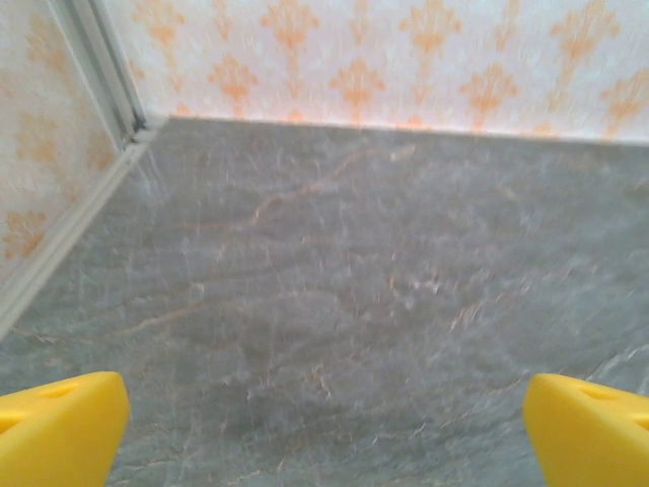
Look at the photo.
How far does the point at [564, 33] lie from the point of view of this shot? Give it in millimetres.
Approximately 380 millimetres
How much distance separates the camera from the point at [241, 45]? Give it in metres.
Approximately 0.433 metres
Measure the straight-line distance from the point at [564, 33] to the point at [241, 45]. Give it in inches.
Approximately 12.8 inches
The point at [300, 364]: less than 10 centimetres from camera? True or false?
False
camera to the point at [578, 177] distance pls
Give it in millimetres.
Approximately 382 millimetres
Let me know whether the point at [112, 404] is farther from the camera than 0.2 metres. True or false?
False
